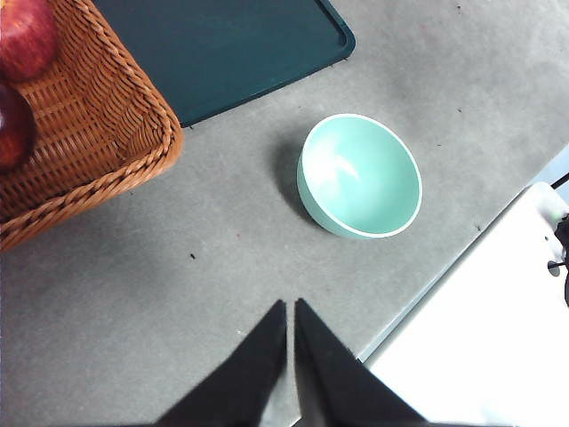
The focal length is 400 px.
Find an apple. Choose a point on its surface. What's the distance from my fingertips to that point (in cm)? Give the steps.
Where the fingertips would meet: at (294, 311), depth ≈ 12.3 cm
Apple: at (16, 116), depth ≈ 26.0 cm
Ahead = object depth - fingertip depth = 26.0 - 12.3 = 13.7 cm
Right of the fingertips ≈ -17.8 cm
Down from the fingertips ≈ -9.3 cm
Total distance = √(ahead² + right² + down²) = √(13.7² + (-17.8)² + (-9.3)²) = 24.3 cm
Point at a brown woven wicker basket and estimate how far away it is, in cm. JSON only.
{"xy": [109, 132], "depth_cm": 33.1}
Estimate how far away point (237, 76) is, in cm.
40.9
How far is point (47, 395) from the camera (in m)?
0.266
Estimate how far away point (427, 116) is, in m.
0.497
